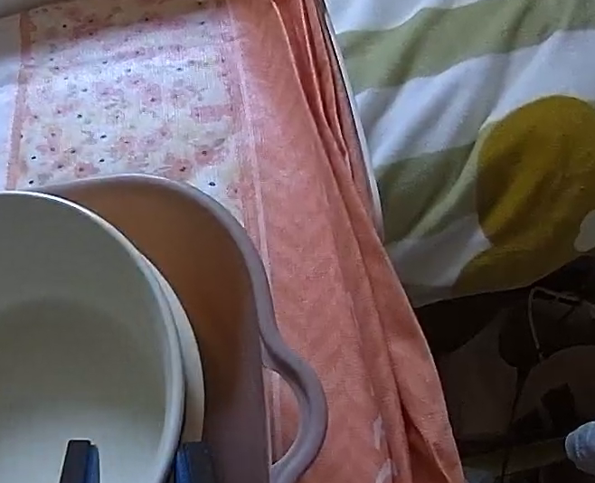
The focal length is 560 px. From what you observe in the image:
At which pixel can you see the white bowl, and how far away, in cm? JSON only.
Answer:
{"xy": [4, 373], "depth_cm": 14.5}

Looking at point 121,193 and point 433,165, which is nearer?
point 121,193

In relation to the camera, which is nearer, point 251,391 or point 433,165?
point 251,391

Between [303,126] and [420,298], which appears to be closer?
[303,126]

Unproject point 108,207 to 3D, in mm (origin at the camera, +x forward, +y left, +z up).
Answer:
(156, 55, 11)

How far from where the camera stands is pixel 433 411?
15.3 cm

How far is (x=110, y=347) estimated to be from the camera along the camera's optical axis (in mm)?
144

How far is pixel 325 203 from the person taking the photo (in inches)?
8.40

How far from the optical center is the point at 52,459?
13.9 centimetres

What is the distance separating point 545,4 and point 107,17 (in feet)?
1.350

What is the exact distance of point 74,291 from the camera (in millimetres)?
143

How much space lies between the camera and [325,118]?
0.188 metres

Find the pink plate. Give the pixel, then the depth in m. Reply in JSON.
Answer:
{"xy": [221, 282], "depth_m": 0.146}

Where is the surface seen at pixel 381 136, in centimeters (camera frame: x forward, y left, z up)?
(44.4, -7.0, 8.5)

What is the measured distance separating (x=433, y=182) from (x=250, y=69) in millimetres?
239

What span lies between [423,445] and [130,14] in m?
0.241

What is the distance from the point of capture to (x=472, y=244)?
0.450m

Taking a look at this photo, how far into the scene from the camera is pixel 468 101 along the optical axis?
444mm

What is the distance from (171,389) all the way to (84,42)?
0.706 ft
